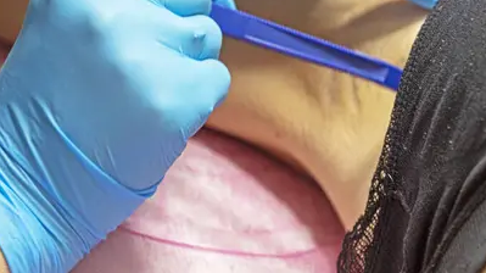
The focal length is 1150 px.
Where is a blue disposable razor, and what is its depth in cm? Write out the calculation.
Position in the image: (303, 46)
Edge pixels: (211, 15), (401, 78)
Apparent size = √((401 − 211)² + (78 − 15)²) = 200 px
Real size ≈ 8.3 cm
Distance = focal length × real size ÷ apparent size = 1150 × 8.3 ÷ 200 = 47.7 cm
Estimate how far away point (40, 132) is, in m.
0.440
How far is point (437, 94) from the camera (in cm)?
38.7
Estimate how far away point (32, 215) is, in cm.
44.1
